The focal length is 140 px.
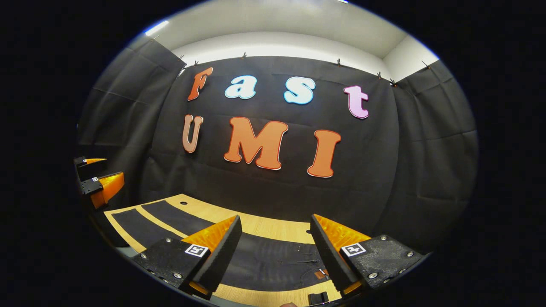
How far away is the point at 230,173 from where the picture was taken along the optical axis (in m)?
0.87

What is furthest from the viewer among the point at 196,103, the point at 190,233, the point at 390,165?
the point at 196,103

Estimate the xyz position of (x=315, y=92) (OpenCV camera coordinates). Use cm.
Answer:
(27.7, -48.1, 77.8)

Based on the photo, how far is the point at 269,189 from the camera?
0.84 meters

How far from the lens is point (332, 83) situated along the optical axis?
0.76 m

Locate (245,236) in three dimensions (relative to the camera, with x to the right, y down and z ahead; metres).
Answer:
(-0.137, 0.429, 0.539)

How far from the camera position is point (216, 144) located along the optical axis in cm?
86.6

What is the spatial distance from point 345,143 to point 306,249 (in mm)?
711

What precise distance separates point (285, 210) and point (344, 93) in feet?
3.26

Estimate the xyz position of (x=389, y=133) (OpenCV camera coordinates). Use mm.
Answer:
(850, -195, 719)

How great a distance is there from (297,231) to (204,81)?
4.573 ft

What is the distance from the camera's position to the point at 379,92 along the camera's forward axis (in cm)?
71.3

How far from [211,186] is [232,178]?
0.623 ft

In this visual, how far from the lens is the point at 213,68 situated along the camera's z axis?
84.7 centimetres

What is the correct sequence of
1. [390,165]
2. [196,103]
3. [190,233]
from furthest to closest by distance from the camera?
1. [196,103]
2. [390,165]
3. [190,233]

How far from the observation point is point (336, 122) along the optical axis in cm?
77.2

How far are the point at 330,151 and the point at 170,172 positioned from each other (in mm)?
1167

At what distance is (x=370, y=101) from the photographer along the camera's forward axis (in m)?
0.73

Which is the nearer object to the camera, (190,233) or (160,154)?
(190,233)

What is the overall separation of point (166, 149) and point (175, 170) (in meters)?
0.20

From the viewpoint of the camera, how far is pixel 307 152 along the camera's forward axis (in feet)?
2.63

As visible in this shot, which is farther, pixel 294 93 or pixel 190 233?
pixel 294 93

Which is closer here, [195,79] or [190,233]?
[190,233]
